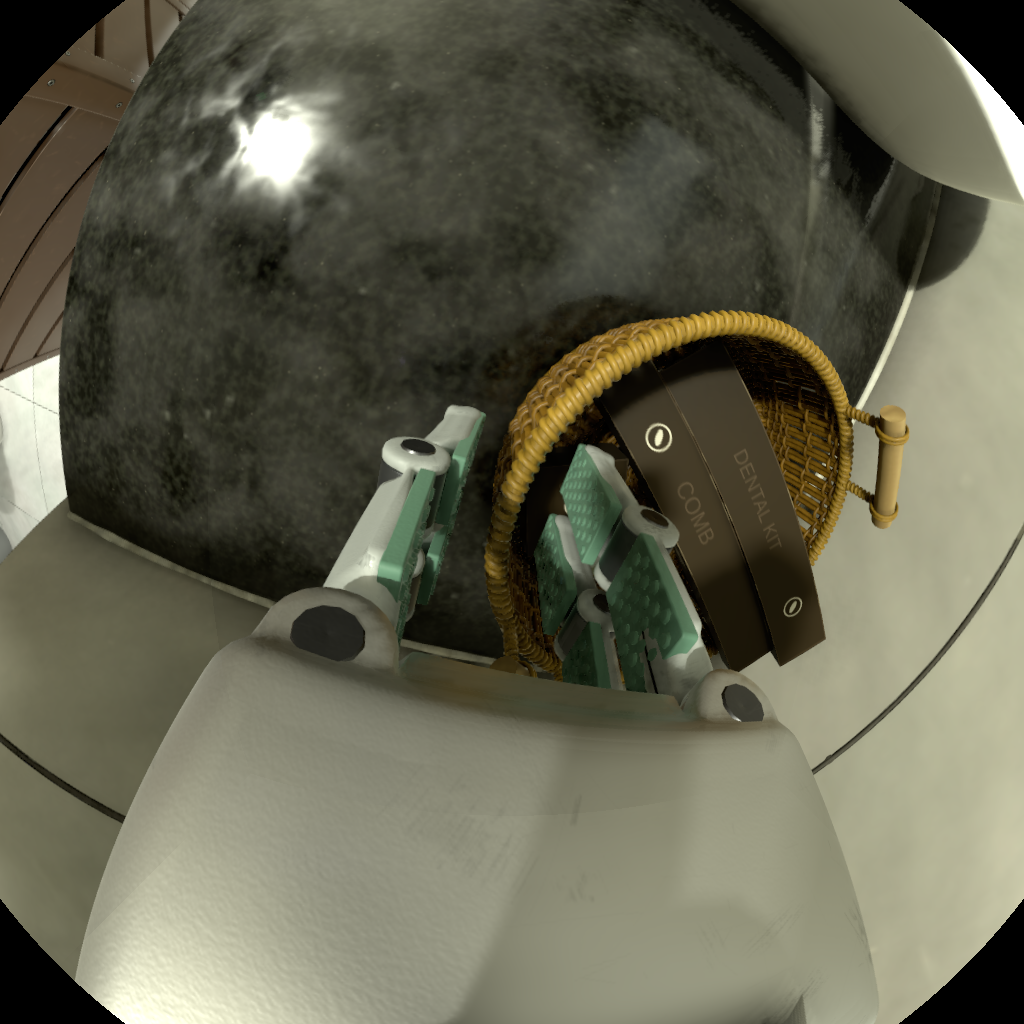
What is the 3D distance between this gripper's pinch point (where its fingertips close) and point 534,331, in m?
0.089

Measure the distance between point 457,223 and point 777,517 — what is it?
0.201 m

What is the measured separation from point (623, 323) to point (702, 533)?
0.354 feet

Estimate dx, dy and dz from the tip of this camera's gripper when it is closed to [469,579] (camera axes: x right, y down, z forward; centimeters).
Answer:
(-2.6, 4.1, 10.2)

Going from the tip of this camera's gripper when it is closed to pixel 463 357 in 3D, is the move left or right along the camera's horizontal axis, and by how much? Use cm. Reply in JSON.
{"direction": "left", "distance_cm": 2.2}

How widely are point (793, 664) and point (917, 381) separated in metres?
0.235

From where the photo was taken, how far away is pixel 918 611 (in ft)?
0.455

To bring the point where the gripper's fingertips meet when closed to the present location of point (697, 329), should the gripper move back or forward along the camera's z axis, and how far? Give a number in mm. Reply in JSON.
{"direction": "back", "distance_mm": 26}

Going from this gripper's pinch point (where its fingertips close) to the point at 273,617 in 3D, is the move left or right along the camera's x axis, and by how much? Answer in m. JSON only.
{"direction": "left", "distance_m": 0.026}

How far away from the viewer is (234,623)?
0.191 meters

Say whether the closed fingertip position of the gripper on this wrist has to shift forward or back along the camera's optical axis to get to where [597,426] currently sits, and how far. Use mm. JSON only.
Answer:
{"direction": "forward", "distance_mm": 57}

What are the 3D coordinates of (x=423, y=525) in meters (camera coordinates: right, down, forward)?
(-0.018, 0.003, 0.075)

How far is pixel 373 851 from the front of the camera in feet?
0.062

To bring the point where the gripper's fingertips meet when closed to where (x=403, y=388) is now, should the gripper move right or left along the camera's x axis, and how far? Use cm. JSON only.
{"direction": "left", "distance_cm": 4.9}

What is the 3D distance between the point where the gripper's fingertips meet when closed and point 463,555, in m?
0.100

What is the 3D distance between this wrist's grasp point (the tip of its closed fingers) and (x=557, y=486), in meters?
0.053

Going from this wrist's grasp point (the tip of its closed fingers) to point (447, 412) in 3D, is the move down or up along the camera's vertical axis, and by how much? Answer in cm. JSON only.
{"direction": "up", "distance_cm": 3.2}

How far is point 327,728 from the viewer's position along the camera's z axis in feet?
0.086

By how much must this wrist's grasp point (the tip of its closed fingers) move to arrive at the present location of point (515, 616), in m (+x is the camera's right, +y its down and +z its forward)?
(0.002, 0.044, 0.030)

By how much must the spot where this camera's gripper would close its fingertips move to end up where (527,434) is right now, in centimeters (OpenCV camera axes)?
(0.6, -2.8, 0.8)
